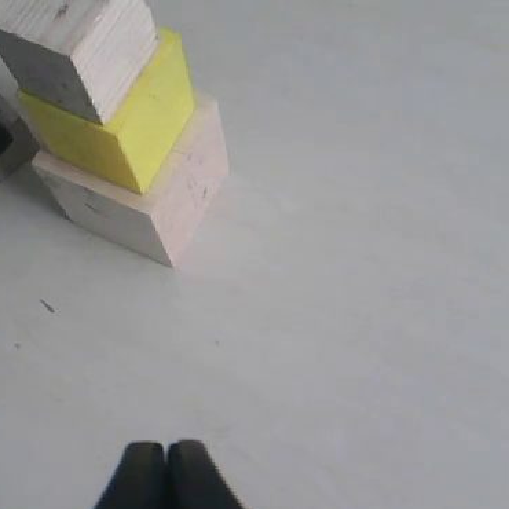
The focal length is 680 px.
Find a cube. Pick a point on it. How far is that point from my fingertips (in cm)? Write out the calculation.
Where the fingertips would meet: at (167, 494), depth ~ 12.0 cm
Cube: at (74, 54), depth ~ 27.2 cm
Forward = object depth - fingertip depth = 27.2 - 12.0 = 15.2 cm
Right of the fingertips ~ -3.5 cm
Down from the fingertips ~ -13.3 cm
Distance = sqrt(forward**2 + right**2 + down**2) = sqrt(15.2**2 + (-3.5)**2 + (-13.3)**2) = 20.5 cm
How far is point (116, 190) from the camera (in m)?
0.372
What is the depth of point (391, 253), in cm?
40.9
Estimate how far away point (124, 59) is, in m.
0.303
